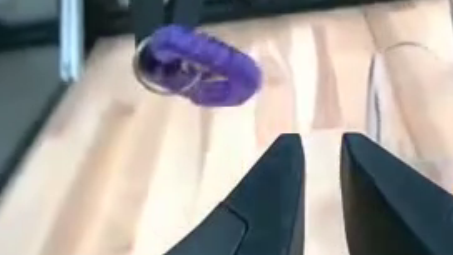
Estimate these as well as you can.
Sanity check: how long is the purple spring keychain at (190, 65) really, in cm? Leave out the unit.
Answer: 4.2
